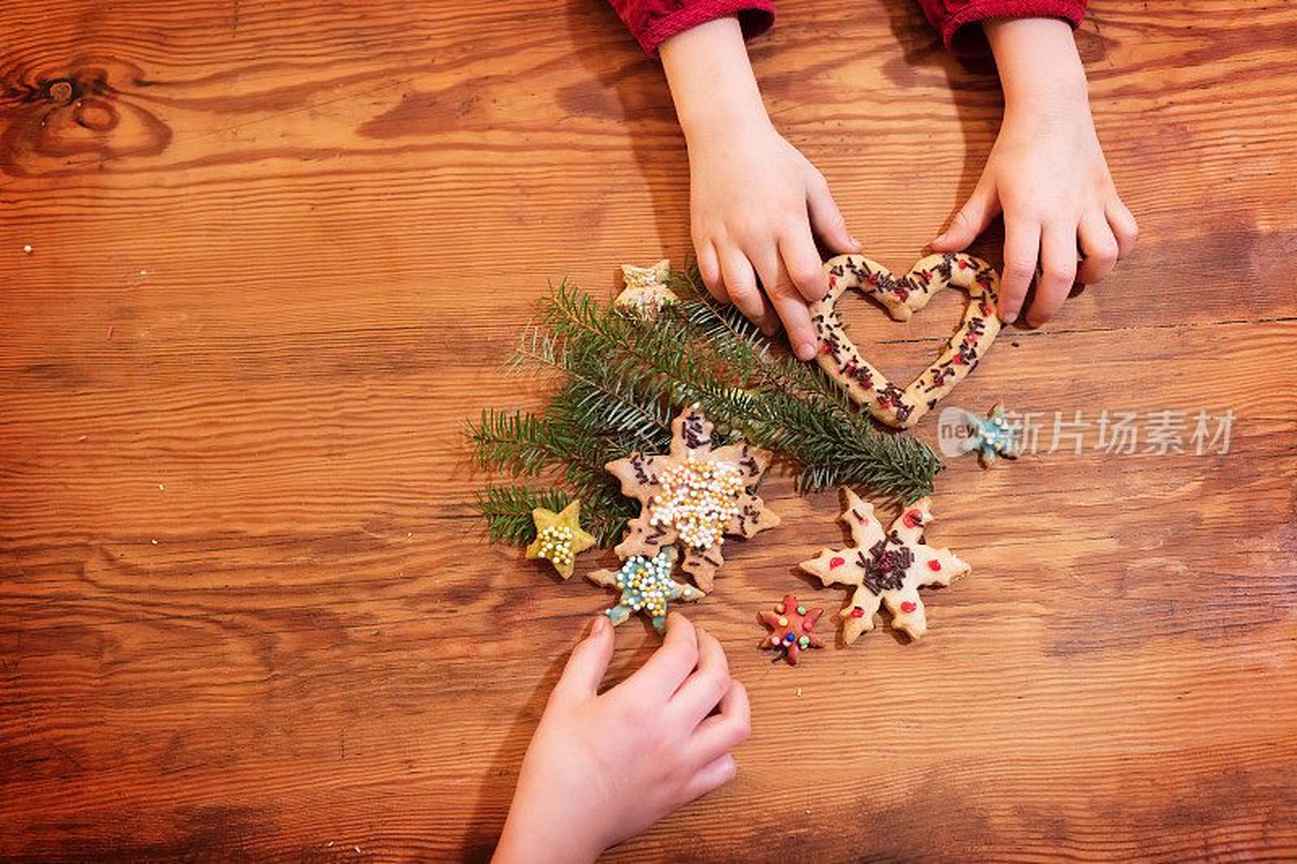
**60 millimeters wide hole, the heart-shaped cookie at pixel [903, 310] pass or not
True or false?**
false

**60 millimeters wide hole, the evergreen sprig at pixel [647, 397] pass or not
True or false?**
false

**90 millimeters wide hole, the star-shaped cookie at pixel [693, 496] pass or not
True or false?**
true

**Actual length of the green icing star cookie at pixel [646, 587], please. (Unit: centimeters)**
4.4 centimeters

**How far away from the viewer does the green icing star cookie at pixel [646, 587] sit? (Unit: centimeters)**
38.1 centimeters

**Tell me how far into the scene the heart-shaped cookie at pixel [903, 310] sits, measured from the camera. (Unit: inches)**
16.0 inches

